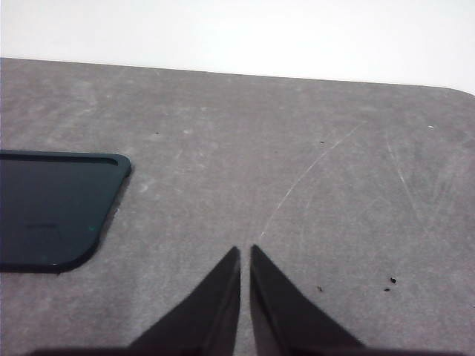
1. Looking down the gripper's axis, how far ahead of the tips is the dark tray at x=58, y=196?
18.4cm
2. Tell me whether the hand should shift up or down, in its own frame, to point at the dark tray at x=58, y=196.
Down
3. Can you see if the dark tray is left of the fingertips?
Yep
